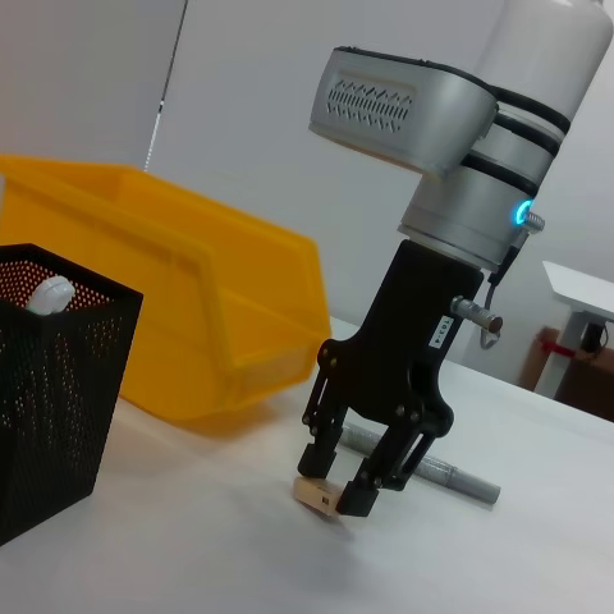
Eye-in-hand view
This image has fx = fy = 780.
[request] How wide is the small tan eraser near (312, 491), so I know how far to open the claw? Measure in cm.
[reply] Maybe 1.7 centimeters.
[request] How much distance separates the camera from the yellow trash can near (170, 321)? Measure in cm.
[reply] Somewhere near 47.4 centimeters.
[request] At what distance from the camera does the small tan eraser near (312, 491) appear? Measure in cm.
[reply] Looks like 44.4 centimeters.
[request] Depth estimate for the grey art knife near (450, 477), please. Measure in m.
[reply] Around 0.523 meters.
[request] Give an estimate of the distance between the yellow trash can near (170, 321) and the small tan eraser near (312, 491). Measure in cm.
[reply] Around 13.1 centimeters.
